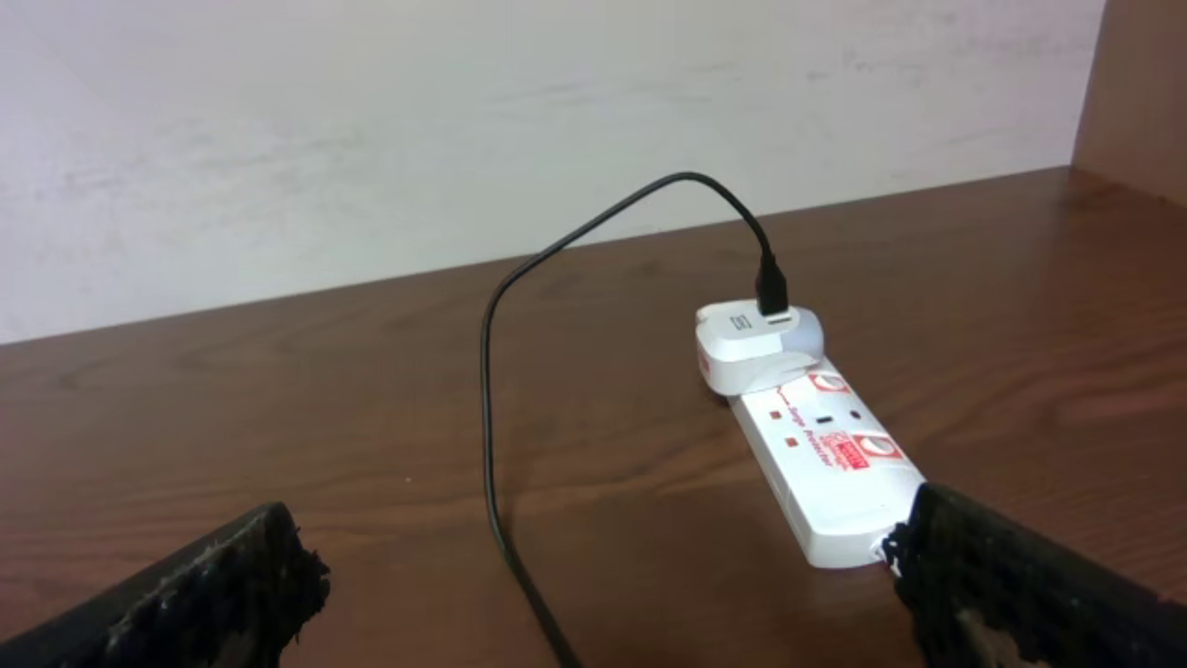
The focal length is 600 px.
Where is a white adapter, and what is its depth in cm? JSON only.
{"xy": [755, 349], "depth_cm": 33.0}
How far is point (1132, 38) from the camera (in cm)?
53.1
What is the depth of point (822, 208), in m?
0.603
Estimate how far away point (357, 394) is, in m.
0.443
